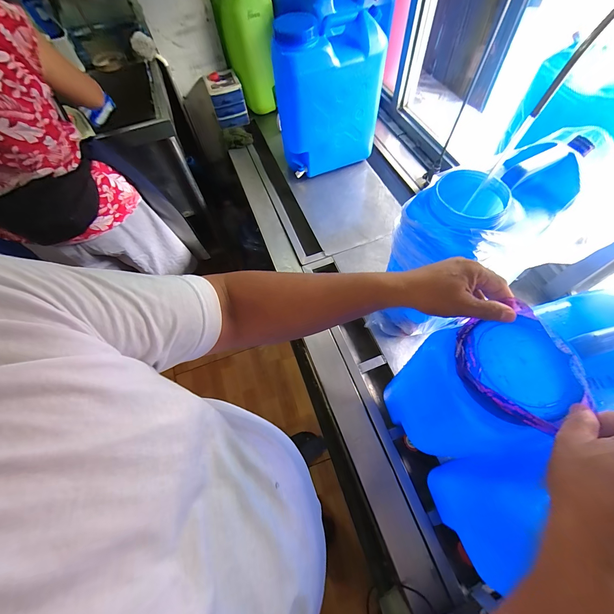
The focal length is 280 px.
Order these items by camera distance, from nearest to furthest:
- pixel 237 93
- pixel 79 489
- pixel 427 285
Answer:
pixel 79 489, pixel 427 285, pixel 237 93

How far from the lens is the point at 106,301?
22.5cm

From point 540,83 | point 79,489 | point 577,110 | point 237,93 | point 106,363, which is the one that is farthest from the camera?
point 237,93

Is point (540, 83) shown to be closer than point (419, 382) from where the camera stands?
No

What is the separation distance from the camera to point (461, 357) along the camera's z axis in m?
0.319

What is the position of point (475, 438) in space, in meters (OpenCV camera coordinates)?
(0.209, 0.163, 0.350)

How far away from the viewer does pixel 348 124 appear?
36.29 inches

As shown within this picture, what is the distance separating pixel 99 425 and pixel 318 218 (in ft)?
2.856

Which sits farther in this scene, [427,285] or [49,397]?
[427,285]

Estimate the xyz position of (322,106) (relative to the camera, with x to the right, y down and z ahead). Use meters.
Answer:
(0.049, -0.616, 0.865)

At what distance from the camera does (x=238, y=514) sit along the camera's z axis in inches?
9.93

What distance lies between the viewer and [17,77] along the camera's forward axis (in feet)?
1.961

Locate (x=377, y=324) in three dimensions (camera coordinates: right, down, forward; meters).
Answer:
(0.195, 0.049, 0.777)

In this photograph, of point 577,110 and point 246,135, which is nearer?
point 577,110

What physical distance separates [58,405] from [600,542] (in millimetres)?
351

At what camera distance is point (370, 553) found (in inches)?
39.64

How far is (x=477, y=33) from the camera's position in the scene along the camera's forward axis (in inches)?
44.83

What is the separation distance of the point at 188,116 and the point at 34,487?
4.786 ft

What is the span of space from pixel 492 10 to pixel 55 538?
171.7 centimetres

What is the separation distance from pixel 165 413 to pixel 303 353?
1193 millimetres

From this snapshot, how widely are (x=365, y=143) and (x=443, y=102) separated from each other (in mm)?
593

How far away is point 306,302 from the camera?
0.332 meters

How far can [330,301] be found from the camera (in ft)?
1.102
